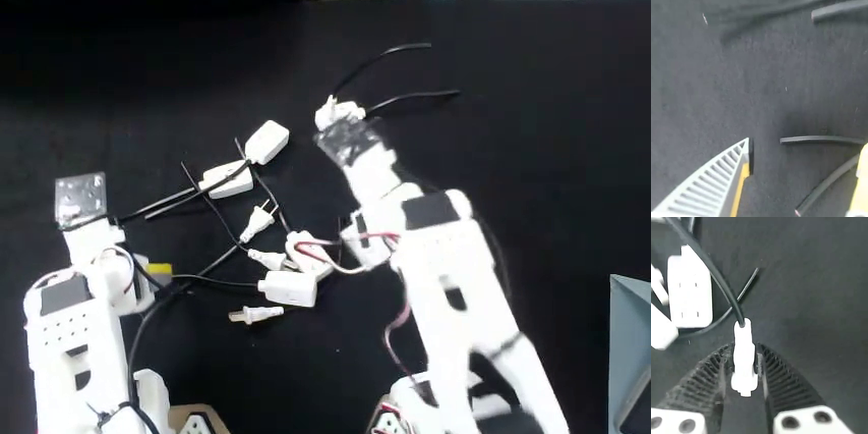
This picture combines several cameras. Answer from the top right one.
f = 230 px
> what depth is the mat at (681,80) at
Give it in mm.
about 156 millimeters
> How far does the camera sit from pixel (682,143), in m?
about 0.159 meters
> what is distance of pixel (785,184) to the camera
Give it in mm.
about 155 millimeters
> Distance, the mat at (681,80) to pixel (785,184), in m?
about 0.096 meters
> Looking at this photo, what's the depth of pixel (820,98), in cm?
about 14.9 centimeters
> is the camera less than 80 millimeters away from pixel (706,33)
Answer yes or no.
no
